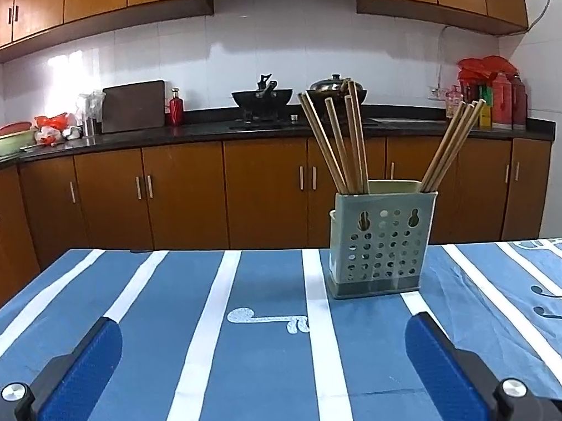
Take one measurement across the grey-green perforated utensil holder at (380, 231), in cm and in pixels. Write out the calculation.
Physical size ≈ 15.6 cm
Edge pixels: (380, 294), (384, 180)
Size in pixels = √((384 - 380)² + (294 - 180)²) = 114 px
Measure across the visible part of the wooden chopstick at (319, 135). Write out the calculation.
Physical size ≈ 12.5 cm
Edge pixels: (302, 92), (344, 194)
Size in pixels = √((344 - 302)² + (194 - 92)²) = 110 px
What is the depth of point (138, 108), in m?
1.914
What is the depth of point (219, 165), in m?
1.531
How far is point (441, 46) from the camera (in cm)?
185.9
